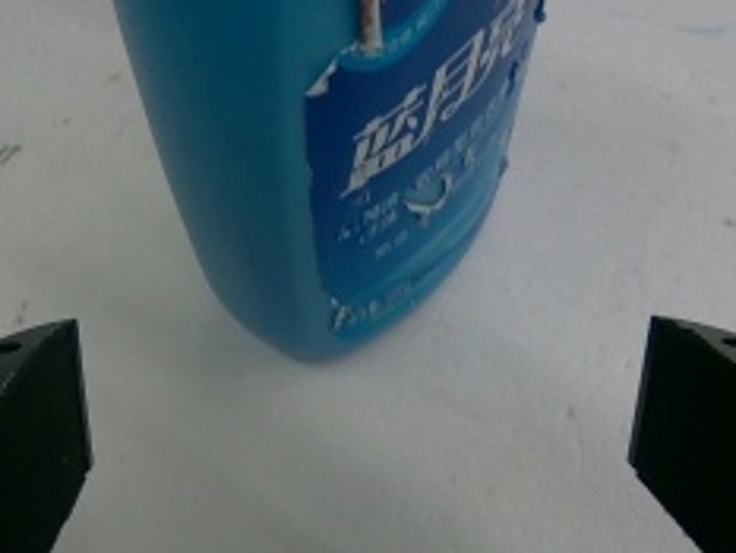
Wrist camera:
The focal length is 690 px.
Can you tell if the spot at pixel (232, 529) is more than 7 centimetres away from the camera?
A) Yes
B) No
A) Yes
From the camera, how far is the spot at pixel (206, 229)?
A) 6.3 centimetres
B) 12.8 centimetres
B) 12.8 centimetres
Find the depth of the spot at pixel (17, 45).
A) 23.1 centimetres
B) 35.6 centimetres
A) 23.1 centimetres
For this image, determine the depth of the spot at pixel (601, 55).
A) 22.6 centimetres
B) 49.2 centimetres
A) 22.6 centimetres
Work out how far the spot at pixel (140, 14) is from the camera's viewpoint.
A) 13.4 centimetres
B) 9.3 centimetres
B) 9.3 centimetres
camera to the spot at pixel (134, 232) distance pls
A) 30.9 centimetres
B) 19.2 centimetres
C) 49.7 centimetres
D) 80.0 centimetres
B) 19.2 centimetres
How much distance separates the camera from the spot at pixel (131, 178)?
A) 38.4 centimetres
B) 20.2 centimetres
B) 20.2 centimetres
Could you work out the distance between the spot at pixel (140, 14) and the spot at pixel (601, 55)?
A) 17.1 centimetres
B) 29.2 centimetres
A) 17.1 centimetres
